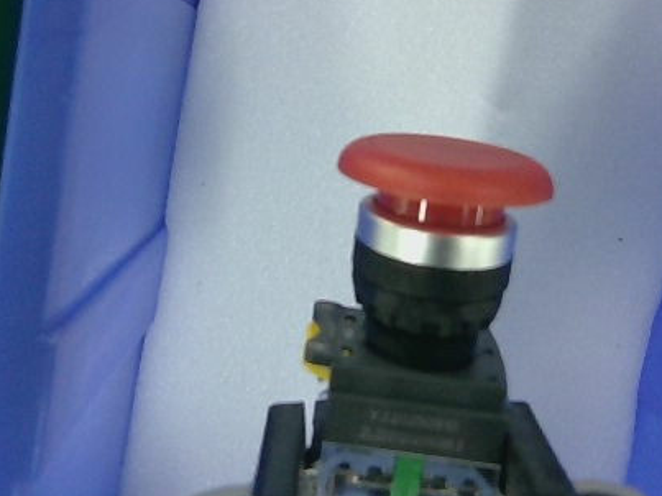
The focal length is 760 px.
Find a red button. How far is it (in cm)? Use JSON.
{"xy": [434, 181], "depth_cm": 14.2}
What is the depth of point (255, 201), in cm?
25.2
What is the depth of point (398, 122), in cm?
25.2
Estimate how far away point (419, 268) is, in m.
0.143
